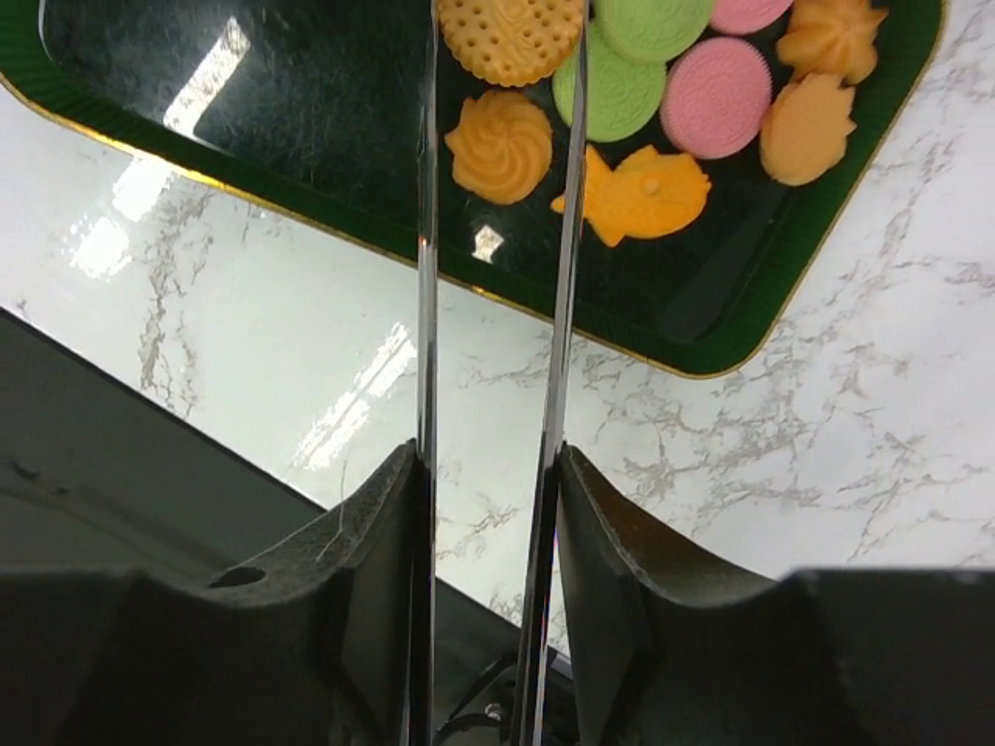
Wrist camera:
Which way, leftward or rightward in the camera's view, must the small fish at pixel (655, 195) be slid to knock into the swirl at pixel (499, 143)?
Answer: leftward
Turn this photo 90° to the right: does the swirl at pixel (499, 143) end up above or below the small fish at pixel (655, 195)?
Answer: above
If rows were numbered upward starting from the bottom edge, which of the small fish at pixel (655, 195) or the round cookie at pixel (644, 30) would be in a higher-numbered row?
Answer: the round cookie
Discarding the one that sits lower in the picture, which of the swirl at pixel (499, 143) or the round cookie at pixel (644, 30) is kept?
Answer: the round cookie
Is the strip of image to the left of the dark green tray at pixel (308, 128) wider than the strip to its right?
Answer: no
